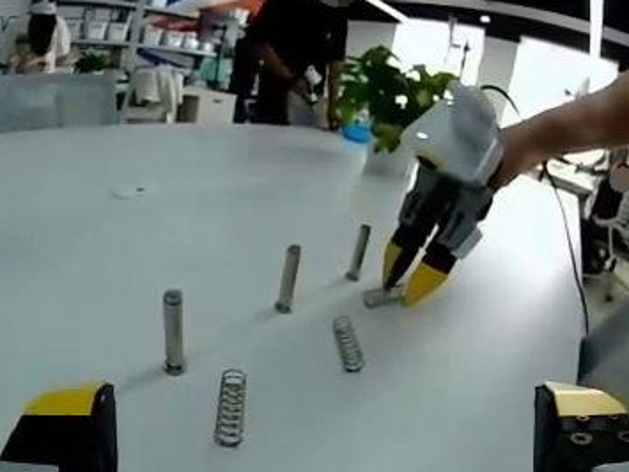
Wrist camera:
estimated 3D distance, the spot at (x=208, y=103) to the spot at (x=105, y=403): 327cm
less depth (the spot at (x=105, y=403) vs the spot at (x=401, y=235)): the spot at (x=105, y=403)
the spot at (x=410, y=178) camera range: 95cm
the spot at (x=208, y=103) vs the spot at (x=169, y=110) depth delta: 42cm
